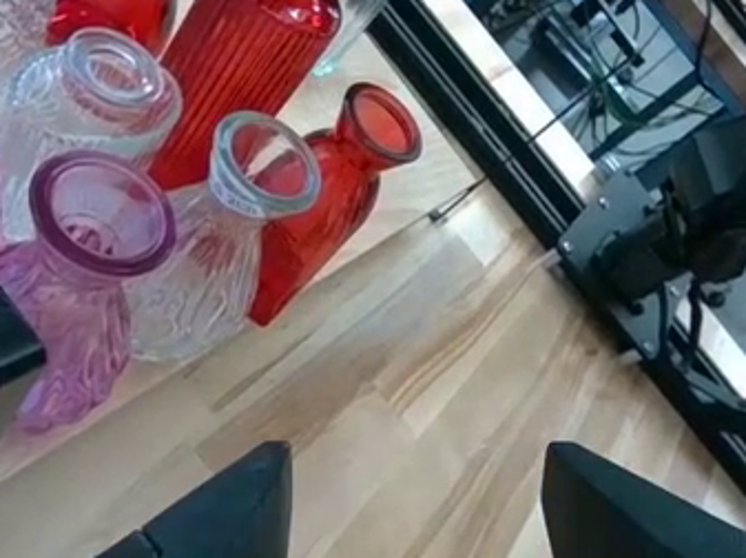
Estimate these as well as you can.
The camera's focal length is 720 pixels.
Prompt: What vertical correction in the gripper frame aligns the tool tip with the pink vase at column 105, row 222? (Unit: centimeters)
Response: You'd move 2.4 centimetres up.

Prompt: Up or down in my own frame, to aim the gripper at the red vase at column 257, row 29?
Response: It's up in the gripper's frame.

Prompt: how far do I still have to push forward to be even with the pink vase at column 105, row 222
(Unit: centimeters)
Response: Approximately 8.4 centimetres.

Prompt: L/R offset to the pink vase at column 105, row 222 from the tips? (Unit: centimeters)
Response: It comes to 7.6 centimetres to the left.

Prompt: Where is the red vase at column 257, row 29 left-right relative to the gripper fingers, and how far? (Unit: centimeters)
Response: Approximately 5.0 centimetres to the left.

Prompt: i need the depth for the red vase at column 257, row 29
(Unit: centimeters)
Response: That's 26.8 centimetres.

